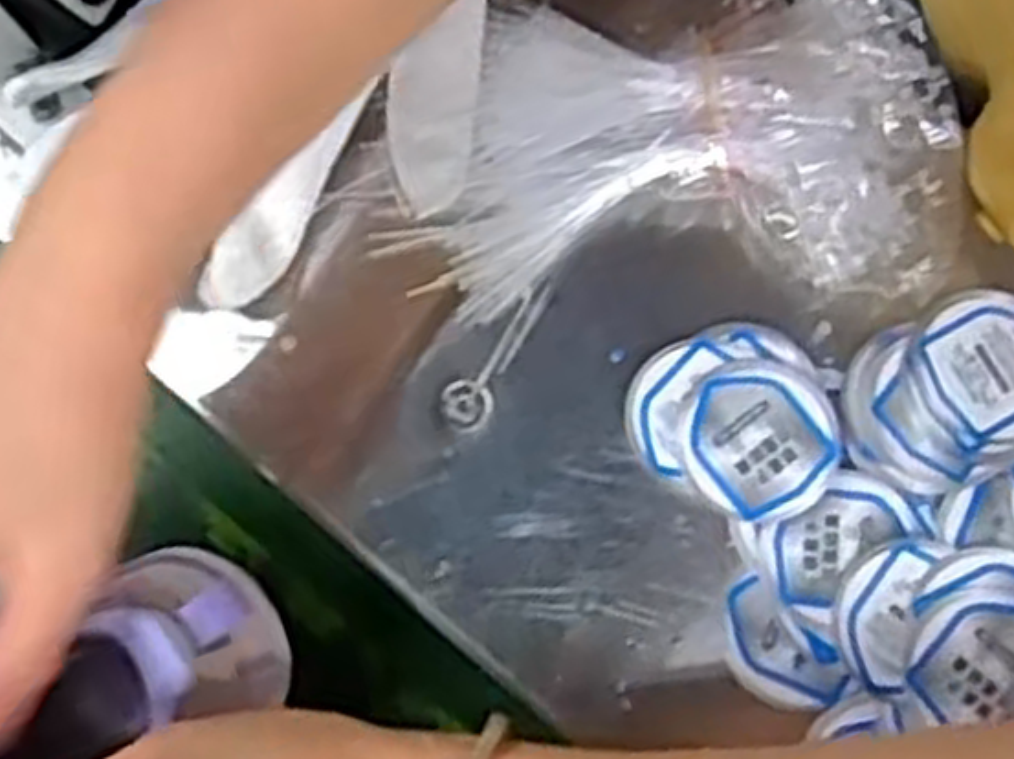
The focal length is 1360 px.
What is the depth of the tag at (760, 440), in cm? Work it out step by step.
Edge pixels: (677, 440), (842, 440)
Physical size ≈ 5.1 cm
Size in pixels = 842 − 677 = 165 px
Distance from the camera = focal length × physical size ÷ size in pixels = 1360 × 5.1 ÷ 165 = 42.0 cm
